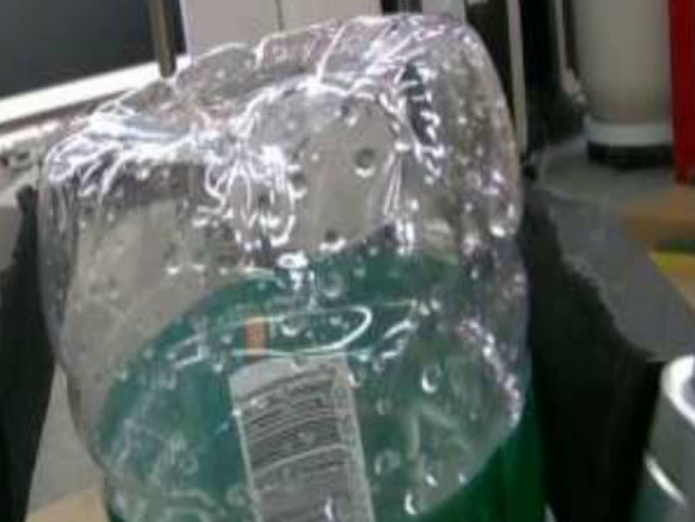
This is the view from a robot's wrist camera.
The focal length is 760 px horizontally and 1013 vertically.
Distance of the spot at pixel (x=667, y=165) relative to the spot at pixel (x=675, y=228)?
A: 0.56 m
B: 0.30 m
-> A
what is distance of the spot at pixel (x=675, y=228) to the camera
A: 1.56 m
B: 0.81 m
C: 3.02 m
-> A
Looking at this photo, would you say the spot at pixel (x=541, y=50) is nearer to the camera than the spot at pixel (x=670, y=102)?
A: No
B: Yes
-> A
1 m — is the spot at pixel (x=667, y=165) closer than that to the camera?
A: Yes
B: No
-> B
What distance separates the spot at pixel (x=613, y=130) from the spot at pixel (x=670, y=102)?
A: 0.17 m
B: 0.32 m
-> A
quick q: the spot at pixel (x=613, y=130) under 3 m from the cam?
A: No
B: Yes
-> B
